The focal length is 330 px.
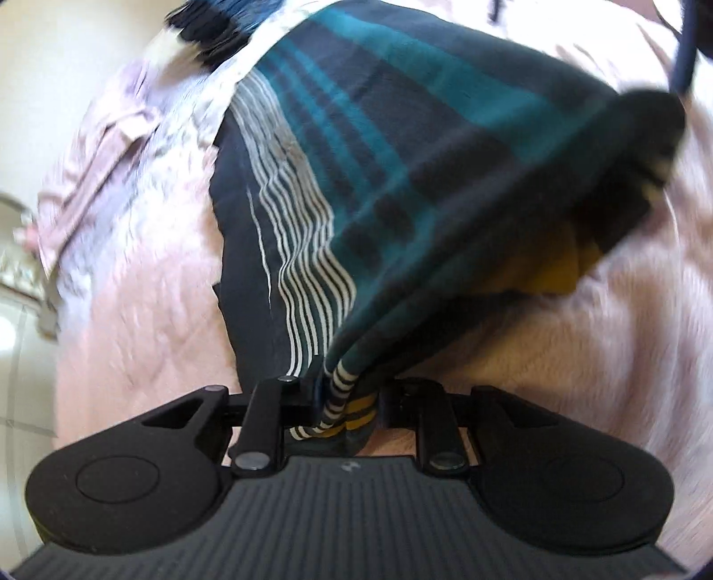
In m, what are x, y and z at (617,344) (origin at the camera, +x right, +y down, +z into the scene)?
(0.116, 0.023, 0.110)

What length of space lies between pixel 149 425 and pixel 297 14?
0.714 m

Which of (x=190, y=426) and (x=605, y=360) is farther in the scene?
(x=605, y=360)

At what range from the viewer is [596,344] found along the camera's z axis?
0.383 ft

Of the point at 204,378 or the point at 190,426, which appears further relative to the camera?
the point at 204,378

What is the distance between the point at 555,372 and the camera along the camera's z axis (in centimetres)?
12.4

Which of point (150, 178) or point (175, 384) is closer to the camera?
point (175, 384)

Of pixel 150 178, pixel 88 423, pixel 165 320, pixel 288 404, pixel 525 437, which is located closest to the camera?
pixel 525 437

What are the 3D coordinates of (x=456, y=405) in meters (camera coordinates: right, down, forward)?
(0.028, 0.031, 0.083)

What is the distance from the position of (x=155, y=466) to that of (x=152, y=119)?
3.328ft

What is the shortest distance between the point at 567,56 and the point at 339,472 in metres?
0.269

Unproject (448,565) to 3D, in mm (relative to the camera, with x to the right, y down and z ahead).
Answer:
(14, 39, 34)

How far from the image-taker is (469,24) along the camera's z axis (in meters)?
0.211

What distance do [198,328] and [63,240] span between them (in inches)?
40.70

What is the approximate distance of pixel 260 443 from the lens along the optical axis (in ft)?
0.210

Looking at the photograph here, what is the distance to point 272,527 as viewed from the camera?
0.139ft

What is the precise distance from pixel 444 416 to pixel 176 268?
399mm

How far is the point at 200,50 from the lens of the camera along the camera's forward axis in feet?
2.436

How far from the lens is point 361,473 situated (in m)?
0.056

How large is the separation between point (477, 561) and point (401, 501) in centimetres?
1.8

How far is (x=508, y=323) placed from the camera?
14.5cm

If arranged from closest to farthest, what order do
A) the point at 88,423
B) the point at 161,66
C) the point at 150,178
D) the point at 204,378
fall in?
the point at 204,378 → the point at 88,423 → the point at 150,178 → the point at 161,66

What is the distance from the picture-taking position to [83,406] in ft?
1.715
